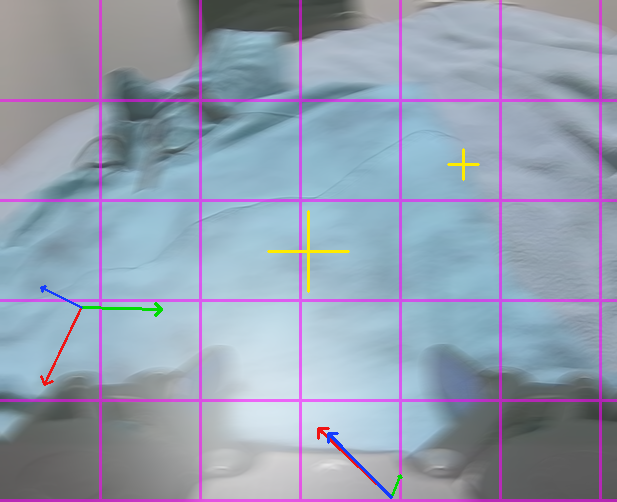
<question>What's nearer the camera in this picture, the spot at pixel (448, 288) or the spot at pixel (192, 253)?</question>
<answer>the spot at pixel (448, 288)</answer>
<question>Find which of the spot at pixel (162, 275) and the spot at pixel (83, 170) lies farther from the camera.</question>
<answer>the spot at pixel (83, 170)</answer>
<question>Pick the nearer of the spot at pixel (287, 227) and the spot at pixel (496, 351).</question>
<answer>the spot at pixel (496, 351)</answer>
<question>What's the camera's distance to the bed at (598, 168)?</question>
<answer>22.9 cm</answer>
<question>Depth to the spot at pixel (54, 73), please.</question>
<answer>176.6 cm</answer>
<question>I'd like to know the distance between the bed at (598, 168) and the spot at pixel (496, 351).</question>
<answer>20.7 cm</answer>
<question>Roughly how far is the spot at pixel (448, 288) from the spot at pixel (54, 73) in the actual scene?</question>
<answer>262.5 cm</answer>
